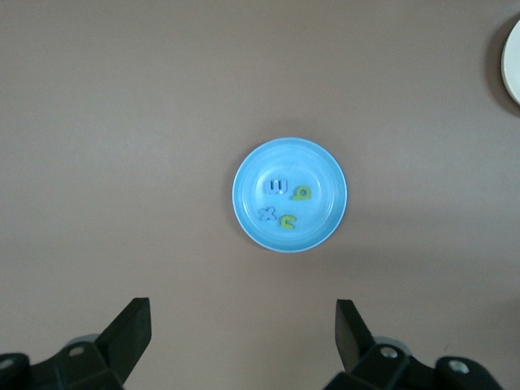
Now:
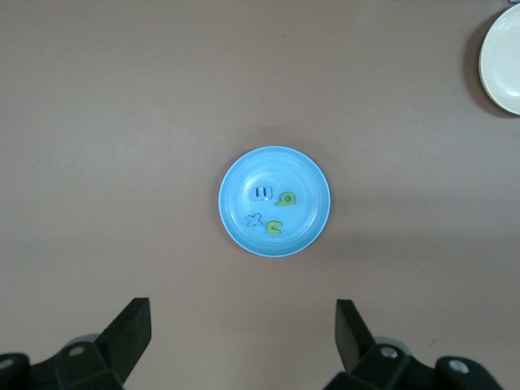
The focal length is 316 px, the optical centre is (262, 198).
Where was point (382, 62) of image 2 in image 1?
[403, 58]
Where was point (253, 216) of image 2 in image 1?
[266, 209]
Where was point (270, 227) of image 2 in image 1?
[284, 221]
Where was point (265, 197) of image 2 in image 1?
[279, 190]
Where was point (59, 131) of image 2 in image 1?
[70, 114]
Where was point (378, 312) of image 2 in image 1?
[391, 314]
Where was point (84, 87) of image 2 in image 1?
[98, 70]
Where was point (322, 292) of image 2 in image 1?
[335, 291]
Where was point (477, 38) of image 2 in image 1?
[500, 36]
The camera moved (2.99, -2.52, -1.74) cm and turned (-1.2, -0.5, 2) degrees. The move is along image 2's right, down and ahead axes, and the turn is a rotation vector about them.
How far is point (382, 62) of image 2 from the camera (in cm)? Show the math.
In image 1: (403, 58)
Lens distortion: small
Without the rotation = (403, 58) rotated by (1.2, 0.5, -2) degrees = (403, 44)
Shift in x = 403 − 382 = 21 px
Pixels from centre = 403 − 262 = 141 px
Depth = (focal length × move right − pixels from centre × move ahead) ÷ shift = (316 × 2.99 − 141 × (-1.74)) ÷ 21 = (944.84 − (-245.34)) ÷ 21 = 1190.18 ÷ 21 = 56.7 cm
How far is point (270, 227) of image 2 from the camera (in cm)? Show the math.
In image 1: (284, 221)
Lens distortion: small
Without the rotation = (284, 221) rotated by (1.2, 0.5, -2) degrees = (287, 214)
Shift in x = 287 − 270 = 17 px
Pixels from centre = 287 − 262 = 25 px
Depth = (focal length × move right − pixels from centre × move ahead) ÷ shift = (316 × 2.99 − 25 × (-1.74)) ÷ 17 = (944.84 − (-43.5)) ÷ 17 = 988.34 ÷ 17 = 58.1 cm
